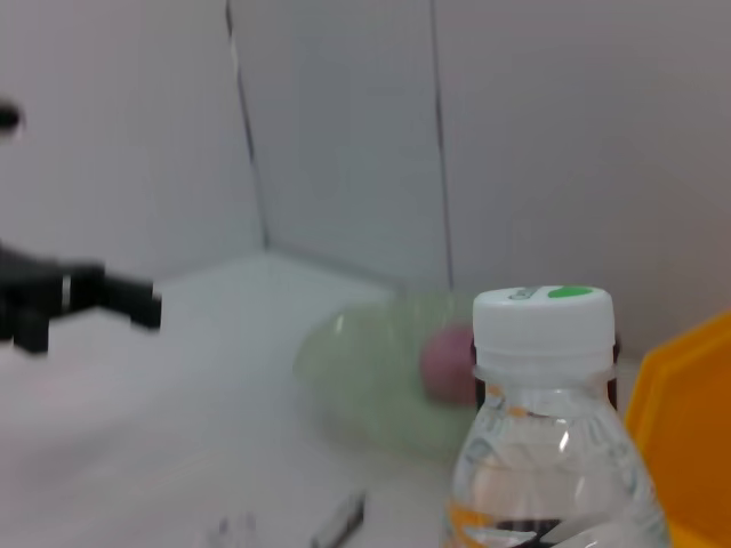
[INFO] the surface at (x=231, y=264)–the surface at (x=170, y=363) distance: 34.4 cm.
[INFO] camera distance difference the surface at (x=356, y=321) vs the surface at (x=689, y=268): 15.7 cm.
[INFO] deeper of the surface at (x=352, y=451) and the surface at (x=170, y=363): The surface at (x=170, y=363).
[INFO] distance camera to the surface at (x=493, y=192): 66.6 cm.
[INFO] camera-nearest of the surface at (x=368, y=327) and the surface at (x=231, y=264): The surface at (x=368, y=327).
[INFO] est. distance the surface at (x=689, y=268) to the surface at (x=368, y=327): 29.3 cm.
